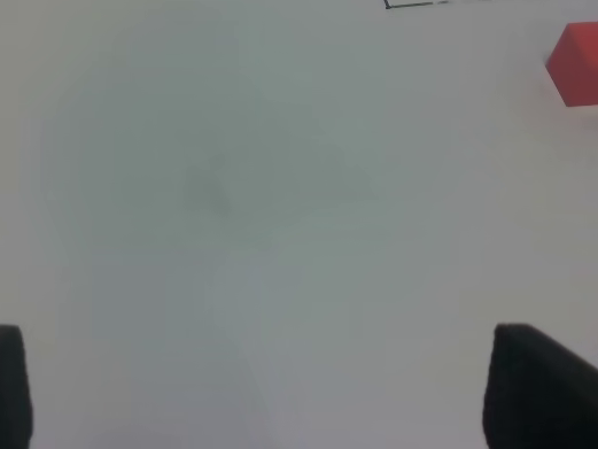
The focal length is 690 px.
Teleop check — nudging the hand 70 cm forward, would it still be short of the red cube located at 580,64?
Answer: no
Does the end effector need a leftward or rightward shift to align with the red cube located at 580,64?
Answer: right
